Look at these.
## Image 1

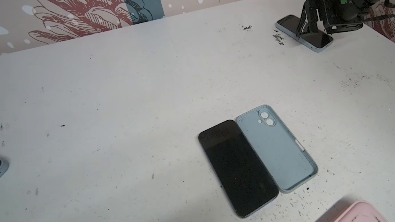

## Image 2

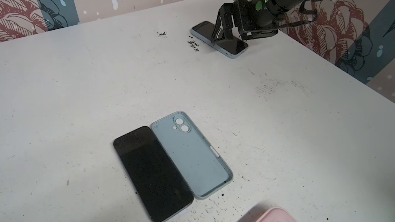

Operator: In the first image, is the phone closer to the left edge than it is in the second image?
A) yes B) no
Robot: B
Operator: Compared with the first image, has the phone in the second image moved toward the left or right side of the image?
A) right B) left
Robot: B
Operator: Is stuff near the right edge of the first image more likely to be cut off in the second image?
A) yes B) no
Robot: B
